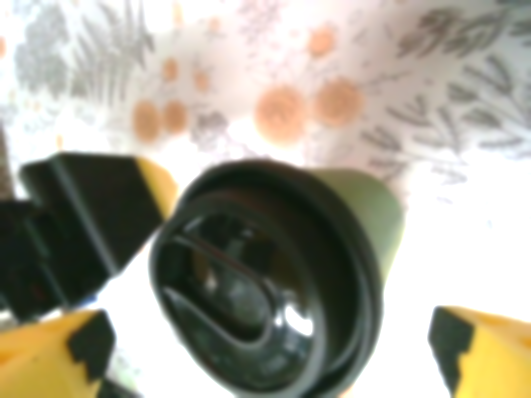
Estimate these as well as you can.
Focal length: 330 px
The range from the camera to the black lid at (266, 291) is 96mm.
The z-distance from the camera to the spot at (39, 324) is 79mm.
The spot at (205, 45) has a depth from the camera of 247mm.
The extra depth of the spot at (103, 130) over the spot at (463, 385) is 265mm.
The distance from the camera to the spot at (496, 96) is 154mm.
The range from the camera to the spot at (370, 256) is 93mm.
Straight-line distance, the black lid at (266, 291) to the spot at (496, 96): 147mm.
